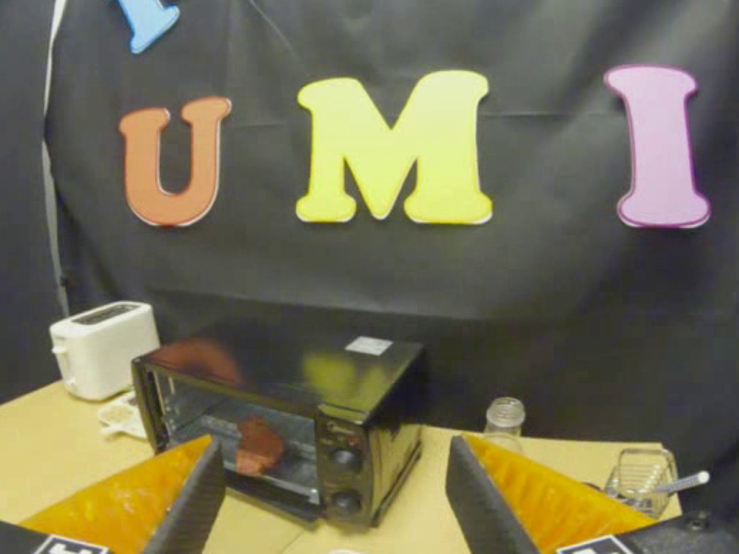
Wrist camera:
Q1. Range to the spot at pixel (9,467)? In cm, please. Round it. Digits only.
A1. 49

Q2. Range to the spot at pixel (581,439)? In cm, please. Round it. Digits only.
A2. 75

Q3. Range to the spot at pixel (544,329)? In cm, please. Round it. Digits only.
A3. 74

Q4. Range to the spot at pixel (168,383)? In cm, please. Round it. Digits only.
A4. 56

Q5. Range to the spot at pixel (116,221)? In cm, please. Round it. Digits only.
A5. 98

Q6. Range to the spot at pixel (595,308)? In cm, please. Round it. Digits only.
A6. 71

